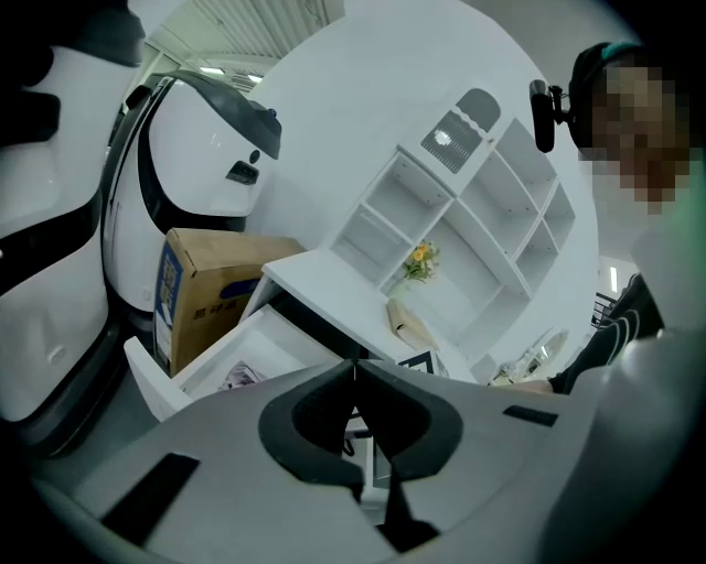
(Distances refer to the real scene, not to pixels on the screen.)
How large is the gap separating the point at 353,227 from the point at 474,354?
40.09 inches

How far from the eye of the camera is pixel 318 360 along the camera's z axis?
0.42m

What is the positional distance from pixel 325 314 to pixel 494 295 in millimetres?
1144

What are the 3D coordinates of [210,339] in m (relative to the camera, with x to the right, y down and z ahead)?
(-0.504, 0.210, 0.461)

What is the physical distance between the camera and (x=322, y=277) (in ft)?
1.52

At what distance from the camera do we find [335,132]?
2.474 ft

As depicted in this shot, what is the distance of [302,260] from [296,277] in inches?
4.74

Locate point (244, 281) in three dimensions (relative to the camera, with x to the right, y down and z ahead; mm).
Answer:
(-322, 3, 442)

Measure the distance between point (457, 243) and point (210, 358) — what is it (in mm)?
1116

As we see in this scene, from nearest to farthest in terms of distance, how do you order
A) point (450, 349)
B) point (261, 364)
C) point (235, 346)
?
1. point (235, 346)
2. point (261, 364)
3. point (450, 349)

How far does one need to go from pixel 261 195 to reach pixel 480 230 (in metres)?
1.19

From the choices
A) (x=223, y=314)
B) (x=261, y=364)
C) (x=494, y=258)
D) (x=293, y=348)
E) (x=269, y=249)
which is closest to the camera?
(x=261, y=364)

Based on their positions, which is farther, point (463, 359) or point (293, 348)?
point (463, 359)

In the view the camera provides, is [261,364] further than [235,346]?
Yes

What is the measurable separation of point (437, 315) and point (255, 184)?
120.6 centimetres

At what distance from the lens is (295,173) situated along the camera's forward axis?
831 mm

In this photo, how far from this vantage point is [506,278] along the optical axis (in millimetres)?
751

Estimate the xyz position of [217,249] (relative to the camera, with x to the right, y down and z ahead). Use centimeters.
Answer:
(-34.8, -8.0, 35.5)

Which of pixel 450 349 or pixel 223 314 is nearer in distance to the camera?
pixel 223 314

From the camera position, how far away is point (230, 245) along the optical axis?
16.00 inches

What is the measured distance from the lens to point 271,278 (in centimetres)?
31.4

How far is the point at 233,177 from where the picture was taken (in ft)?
1.52

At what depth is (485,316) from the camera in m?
0.89
